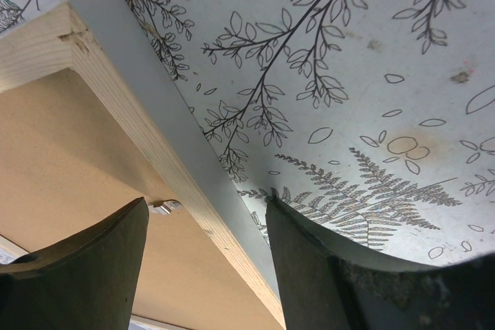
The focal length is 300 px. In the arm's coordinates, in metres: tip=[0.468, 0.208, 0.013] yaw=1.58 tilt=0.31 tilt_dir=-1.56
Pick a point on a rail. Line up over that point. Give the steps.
Rail: pixel (141, 116)
Going straight down, the gripper lands at: (206, 204)
Gap right in the picture ≈ -0.019 m
Gap up in the picture ≈ 0.062 m
Picture right, in the arm's axes = (cos(yaw), sin(yaw)) = (cos(1.58), sin(1.58)) = (-0.009, 1.000)
Picture up, in the arm's axes = (-sin(yaw), cos(yaw)) = (-1.000, -0.009)
Move = gap right × picture right + gap up × picture up = -0.019 × (-0.009, 1.000) + 0.062 × (-1.000, -0.009) = (-0.062, -0.020) m
Target = tip + move = (0.468, 0.208) + (-0.062, -0.020) = (0.406, 0.188) m
Length of the move = √((-0.062)² + (-0.020)²) = 0.065 m
Lined up to begin with (within 0.02 m)? 0.065 ≥ 0.02, so no
